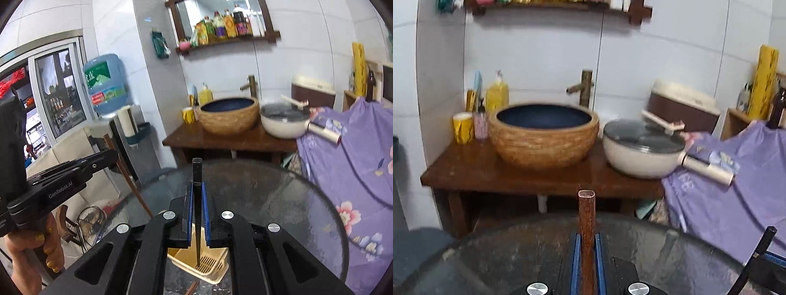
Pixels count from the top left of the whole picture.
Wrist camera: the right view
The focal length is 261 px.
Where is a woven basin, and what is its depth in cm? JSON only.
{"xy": [545, 137], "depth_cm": 73.6}
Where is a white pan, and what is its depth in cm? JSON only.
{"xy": [643, 150], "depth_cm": 76.6}
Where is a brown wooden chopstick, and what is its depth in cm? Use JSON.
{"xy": [587, 226], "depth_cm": 11.7}
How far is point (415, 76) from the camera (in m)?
0.633
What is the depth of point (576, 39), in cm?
100.3
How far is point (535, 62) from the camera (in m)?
1.032
